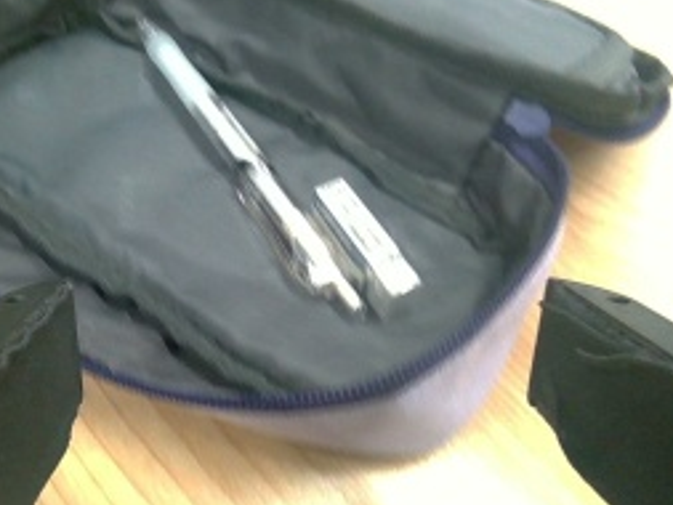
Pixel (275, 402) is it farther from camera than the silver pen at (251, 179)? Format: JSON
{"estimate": false}
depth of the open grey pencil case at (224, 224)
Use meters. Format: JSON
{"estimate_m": 0.189}
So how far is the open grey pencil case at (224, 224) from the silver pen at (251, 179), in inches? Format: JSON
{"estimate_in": 0.8}
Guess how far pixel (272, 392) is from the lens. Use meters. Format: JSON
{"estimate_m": 0.153}
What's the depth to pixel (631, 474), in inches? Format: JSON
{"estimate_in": 3.2}
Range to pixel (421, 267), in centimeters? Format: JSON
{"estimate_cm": 19.1}
